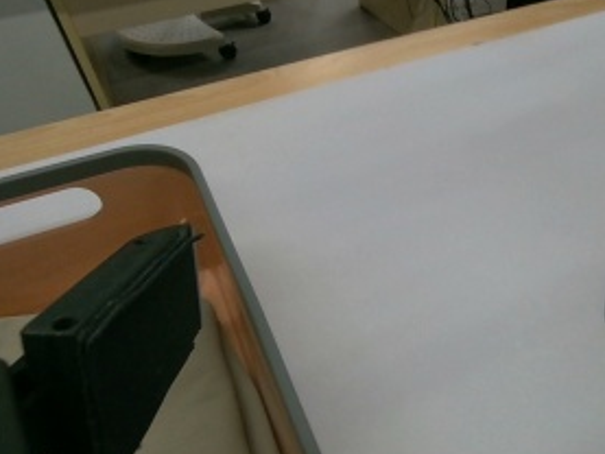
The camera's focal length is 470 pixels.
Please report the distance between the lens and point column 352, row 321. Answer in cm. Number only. 27.2
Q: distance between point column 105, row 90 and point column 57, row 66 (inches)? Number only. 7.3
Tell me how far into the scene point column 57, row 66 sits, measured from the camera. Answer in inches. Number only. 51.5
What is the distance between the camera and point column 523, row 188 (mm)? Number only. 335
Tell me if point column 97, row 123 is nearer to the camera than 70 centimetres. Yep.
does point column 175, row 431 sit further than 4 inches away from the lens Yep.
